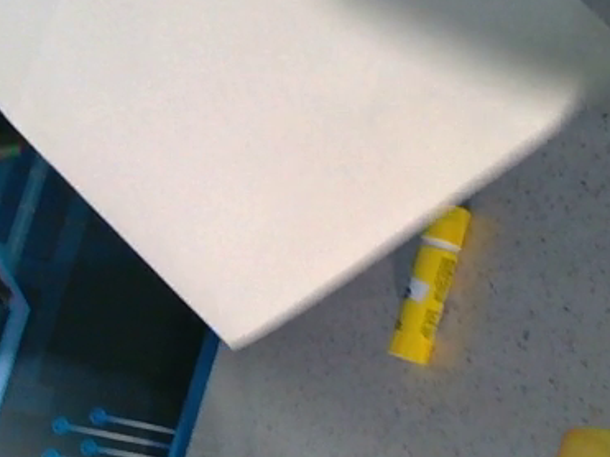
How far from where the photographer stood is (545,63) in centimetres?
10.2

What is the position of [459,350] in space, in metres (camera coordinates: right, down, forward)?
(0.091, 0.073, 0.400)

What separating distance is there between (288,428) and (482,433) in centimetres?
20.4

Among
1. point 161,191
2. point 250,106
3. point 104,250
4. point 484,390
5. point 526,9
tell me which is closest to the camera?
point 526,9

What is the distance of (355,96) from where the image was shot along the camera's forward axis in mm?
119

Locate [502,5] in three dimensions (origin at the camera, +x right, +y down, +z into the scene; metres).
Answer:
(0.029, -0.034, 0.101)

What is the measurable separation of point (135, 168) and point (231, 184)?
0.030 m

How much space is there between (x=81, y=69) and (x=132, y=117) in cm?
1.8

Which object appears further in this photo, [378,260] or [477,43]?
[378,260]

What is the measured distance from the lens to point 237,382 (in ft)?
2.081

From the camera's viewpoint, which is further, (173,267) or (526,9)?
(173,267)

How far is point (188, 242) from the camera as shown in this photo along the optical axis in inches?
6.39

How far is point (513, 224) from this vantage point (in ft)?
1.295

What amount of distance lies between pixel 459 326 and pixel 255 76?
310mm

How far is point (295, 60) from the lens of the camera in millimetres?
122

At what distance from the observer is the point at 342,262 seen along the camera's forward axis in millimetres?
139

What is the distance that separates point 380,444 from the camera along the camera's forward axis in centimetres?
43.3

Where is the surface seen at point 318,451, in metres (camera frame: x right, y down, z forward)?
(0.009, 0.167, 0.489)

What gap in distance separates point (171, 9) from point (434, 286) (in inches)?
12.20

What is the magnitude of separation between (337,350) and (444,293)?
0.405ft

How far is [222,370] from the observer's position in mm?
672

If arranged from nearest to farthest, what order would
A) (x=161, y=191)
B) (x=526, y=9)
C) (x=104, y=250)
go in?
1. (x=526, y=9)
2. (x=161, y=191)
3. (x=104, y=250)

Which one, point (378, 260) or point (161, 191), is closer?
point (161, 191)
